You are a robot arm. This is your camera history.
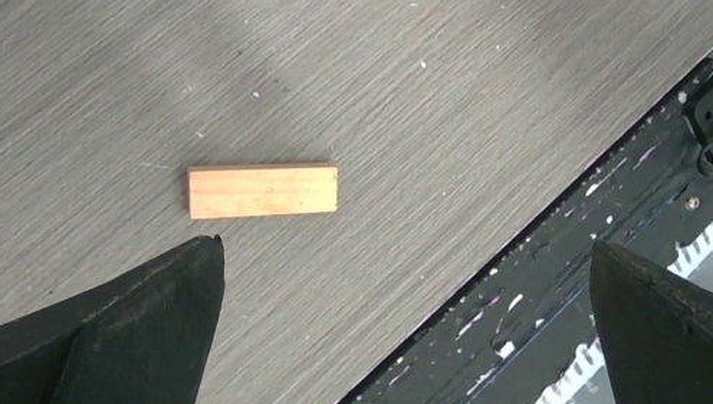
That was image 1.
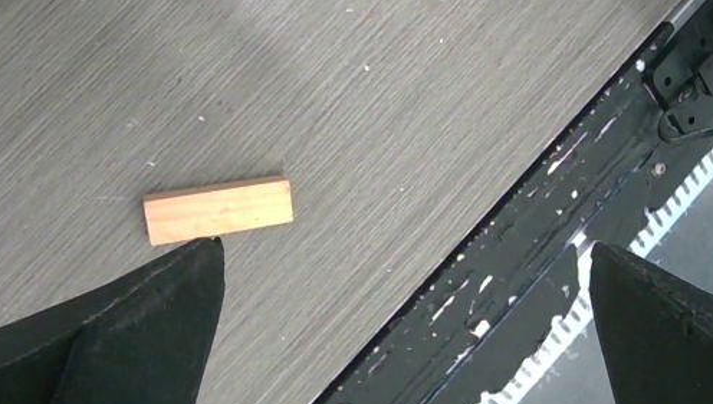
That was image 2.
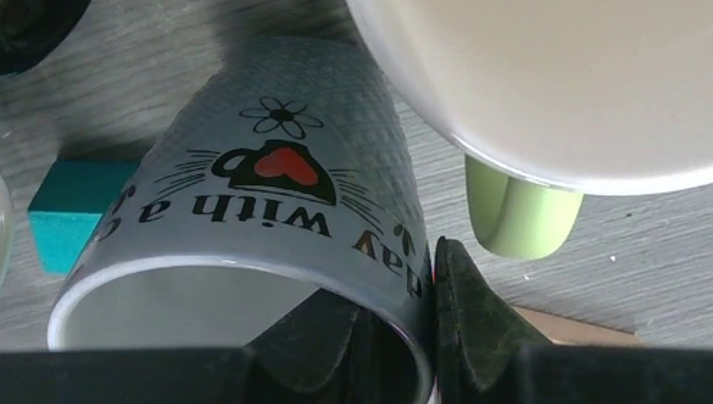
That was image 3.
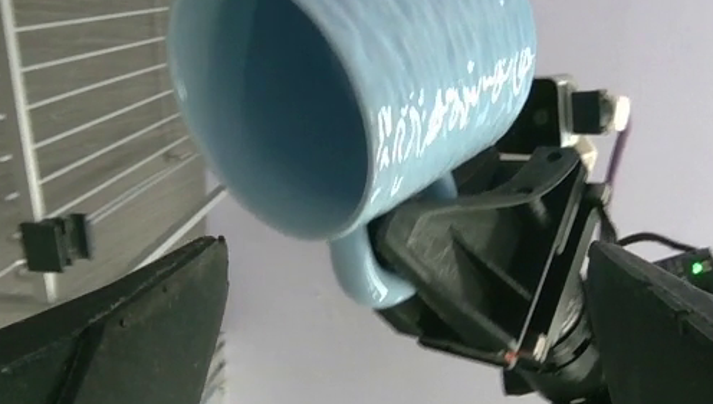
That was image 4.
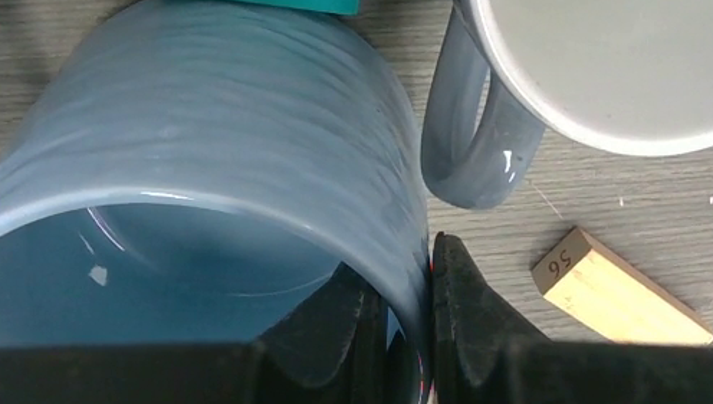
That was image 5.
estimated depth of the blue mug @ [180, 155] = 9.5cm
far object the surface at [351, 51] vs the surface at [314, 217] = the surface at [351, 51]
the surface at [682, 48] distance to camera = 10.7cm
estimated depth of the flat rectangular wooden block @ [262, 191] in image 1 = 32.2cm
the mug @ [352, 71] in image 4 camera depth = 16.0cm
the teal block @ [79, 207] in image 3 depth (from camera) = 18.2cm
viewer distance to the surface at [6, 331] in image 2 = 9.6cm
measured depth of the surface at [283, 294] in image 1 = 35.4cm
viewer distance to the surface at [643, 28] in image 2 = 40.8cm
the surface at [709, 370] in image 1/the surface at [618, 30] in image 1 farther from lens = the surface at [618, 30] in image 1
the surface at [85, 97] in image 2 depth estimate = 31.5cm
